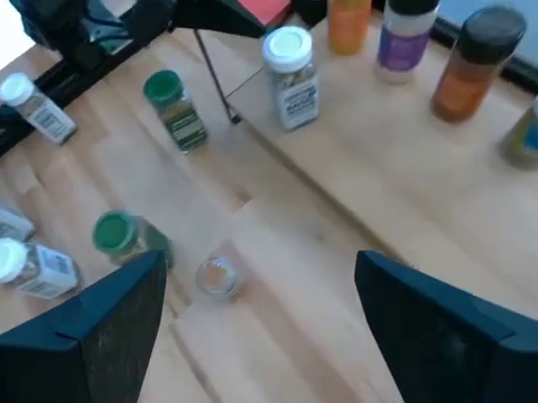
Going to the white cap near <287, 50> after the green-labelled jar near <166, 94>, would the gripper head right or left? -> right
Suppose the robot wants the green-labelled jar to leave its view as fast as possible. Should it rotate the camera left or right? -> right
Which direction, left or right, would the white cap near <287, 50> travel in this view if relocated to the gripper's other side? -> left
